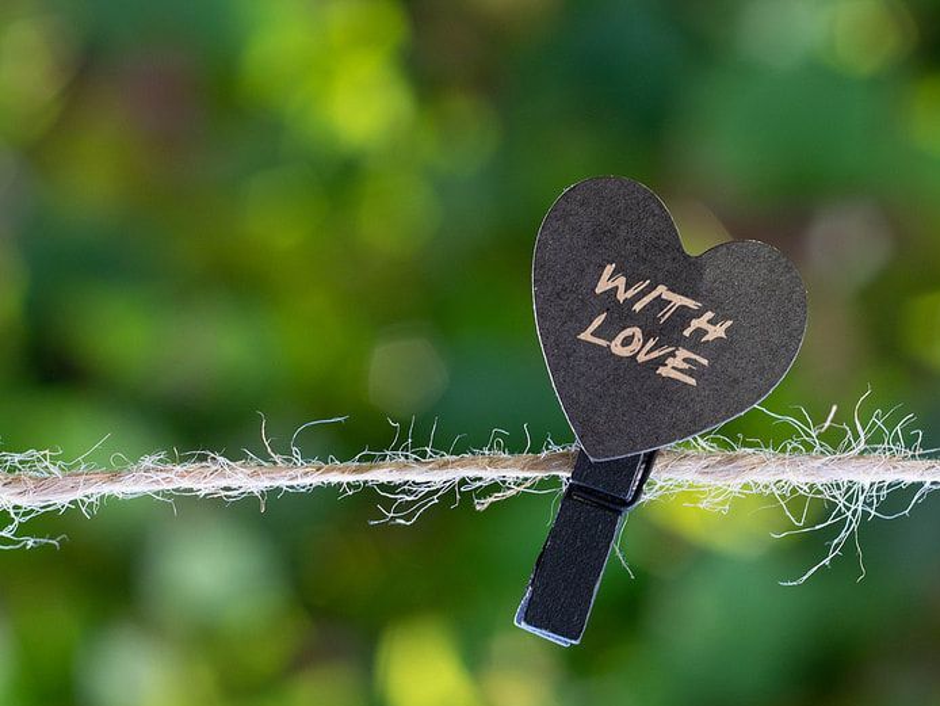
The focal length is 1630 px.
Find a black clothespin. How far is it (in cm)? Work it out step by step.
Position in the image: (642, 365)
Edge pixels: (557, 641), (671, 218)
Apparent size = √((671 − 557)² + (641 − 218)²) = 438 px
Real size ≈ 5.1 cm
Distance from the camera = focal length × real size ÷ apparent size = 1630 × 5.1 ÷ 438 = 19.0 cm
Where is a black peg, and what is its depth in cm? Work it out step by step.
Position in the image: (581, 545)
Edge pixels: (541, 634), (622, 457)
Apparent size = √((622 − 541)² + (634 − 457)²) = 195 px
Real size ≈ 2.3 cm
Distance from the camera = focal length × real size ÷ apparent size = 1630 × 2.3 ÷ 195 = 19.2 cm
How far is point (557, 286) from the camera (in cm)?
18.9
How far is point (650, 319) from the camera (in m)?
0.19
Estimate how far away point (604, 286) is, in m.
0.19
